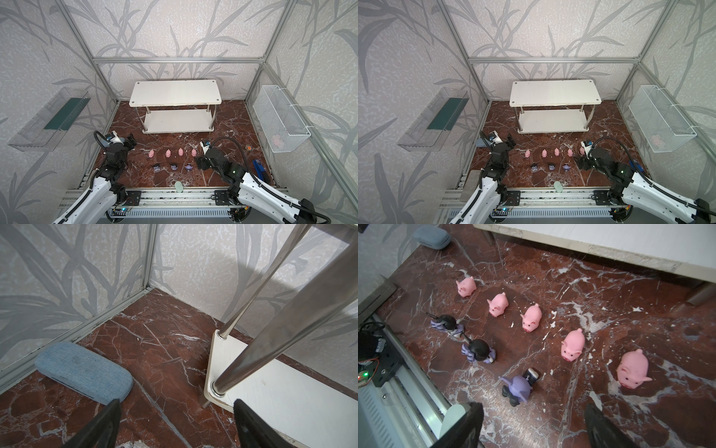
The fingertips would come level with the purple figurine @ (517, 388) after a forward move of 2.7 inches.
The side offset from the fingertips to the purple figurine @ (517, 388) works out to 0.7 inches to the left.
